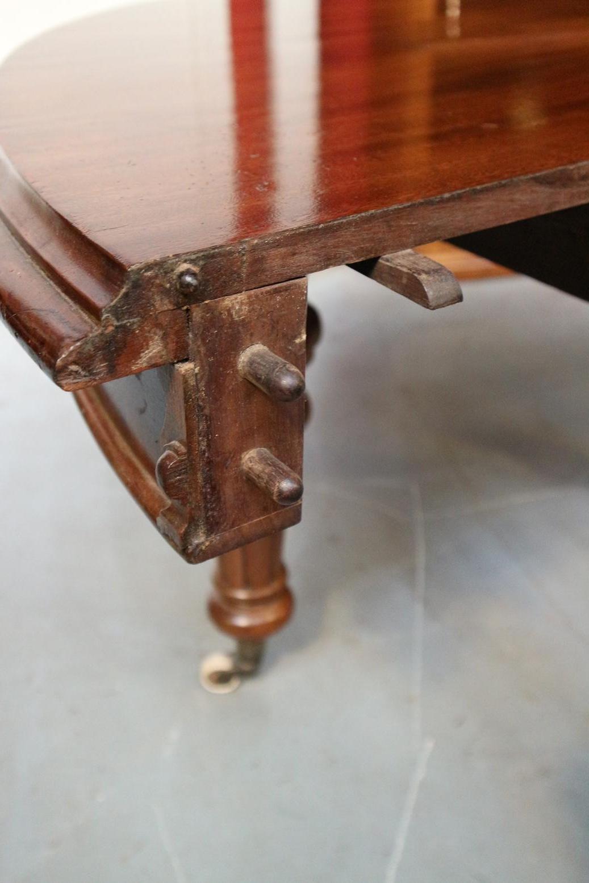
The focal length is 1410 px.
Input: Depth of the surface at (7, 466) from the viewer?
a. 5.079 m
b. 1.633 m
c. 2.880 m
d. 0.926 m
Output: b. 1.633 m
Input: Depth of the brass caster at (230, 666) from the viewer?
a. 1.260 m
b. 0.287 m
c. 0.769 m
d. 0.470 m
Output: a. 1.260 m
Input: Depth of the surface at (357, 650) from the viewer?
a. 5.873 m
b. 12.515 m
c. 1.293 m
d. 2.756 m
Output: c. 1.293 m
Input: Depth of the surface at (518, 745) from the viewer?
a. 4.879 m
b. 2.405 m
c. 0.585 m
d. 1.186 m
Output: d. 1.186 m
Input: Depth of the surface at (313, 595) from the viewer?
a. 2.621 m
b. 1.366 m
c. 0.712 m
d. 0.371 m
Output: b. 1.366 m
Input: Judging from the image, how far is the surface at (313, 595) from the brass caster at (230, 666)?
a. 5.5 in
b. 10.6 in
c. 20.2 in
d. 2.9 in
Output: a. 5.5 in
